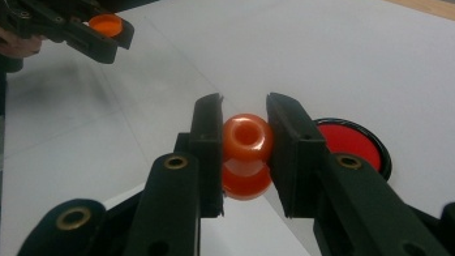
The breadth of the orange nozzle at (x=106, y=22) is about 1.0 inches.
